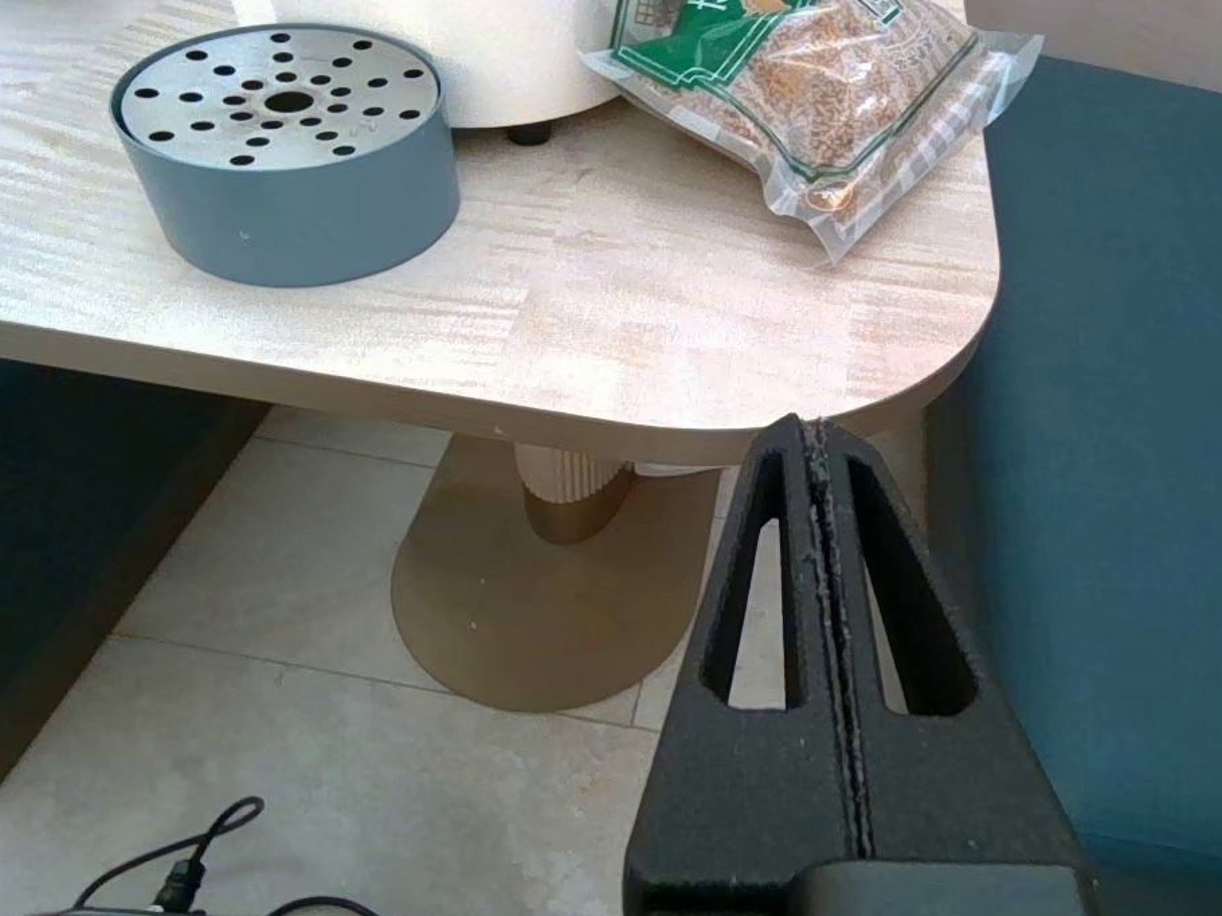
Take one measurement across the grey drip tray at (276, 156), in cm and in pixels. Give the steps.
Physical span ≈ 11.0 cm
Edges: (138, 177), (449, 131)
Span in the image = √((449 - 138)² + (177 - 131)²) = 314 px
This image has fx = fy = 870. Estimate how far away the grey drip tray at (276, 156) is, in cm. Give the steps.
Distance from the camera = focal length · physical span / span in the image = 870 · 11.0 / 314 = 30.5 cm
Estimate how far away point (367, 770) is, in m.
0.90
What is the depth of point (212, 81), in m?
0.34
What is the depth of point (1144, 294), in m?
0.86
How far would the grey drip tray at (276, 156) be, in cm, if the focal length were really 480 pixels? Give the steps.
Distance from the camera = focal length · physical span / span in the image = 480 · 11.0 / 314 = 16.8 cm
